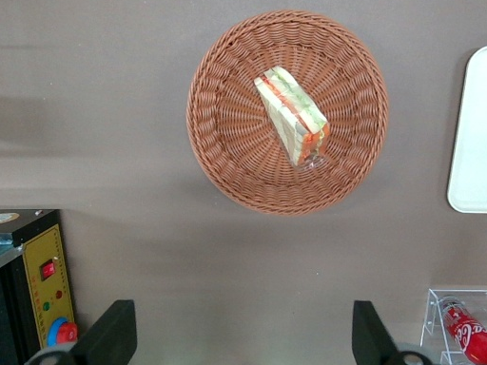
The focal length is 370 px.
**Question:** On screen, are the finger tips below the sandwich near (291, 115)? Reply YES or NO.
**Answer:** YES

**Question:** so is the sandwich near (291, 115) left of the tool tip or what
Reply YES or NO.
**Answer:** NO

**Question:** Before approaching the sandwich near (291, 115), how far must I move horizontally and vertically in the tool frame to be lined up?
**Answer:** right: 1.4 inches, then up: 3.7 inches

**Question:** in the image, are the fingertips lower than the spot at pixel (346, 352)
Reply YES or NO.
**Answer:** NO

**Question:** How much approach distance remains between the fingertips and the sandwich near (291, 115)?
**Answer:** 13.5 inches

